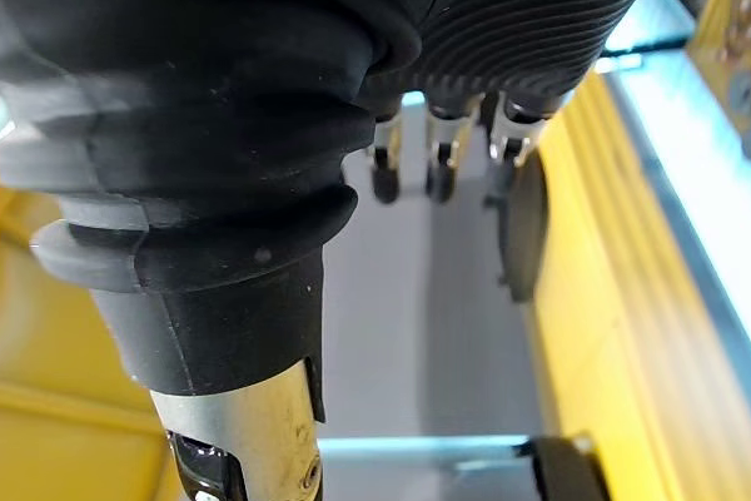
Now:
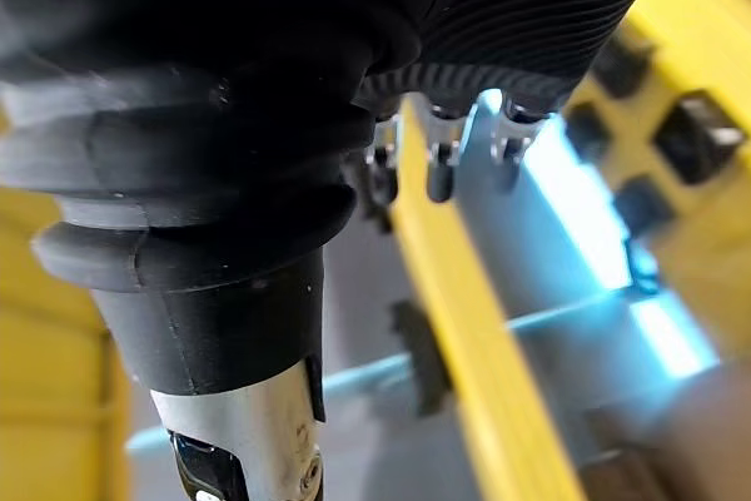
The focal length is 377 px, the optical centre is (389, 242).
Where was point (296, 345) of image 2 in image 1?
on the gripper
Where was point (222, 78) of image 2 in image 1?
on the gripper
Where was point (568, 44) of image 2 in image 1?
on the gripper
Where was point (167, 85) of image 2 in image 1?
on the gripper
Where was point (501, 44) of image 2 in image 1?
on the gripper
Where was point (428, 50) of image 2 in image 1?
on the gripper
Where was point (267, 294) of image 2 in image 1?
on the gripper
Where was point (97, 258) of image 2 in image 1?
on the gripper
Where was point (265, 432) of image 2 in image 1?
on the gripper
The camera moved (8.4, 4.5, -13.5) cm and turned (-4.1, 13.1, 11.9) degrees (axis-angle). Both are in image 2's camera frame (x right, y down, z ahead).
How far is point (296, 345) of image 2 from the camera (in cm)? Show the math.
Match in image 1: it moves with the camera, so can't triangulate
Depth ≈ 8.4 cm
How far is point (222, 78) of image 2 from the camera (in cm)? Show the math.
Match in image 1: it moves with the camera, so can't triangulate
Depth ≈ 4.7 cm
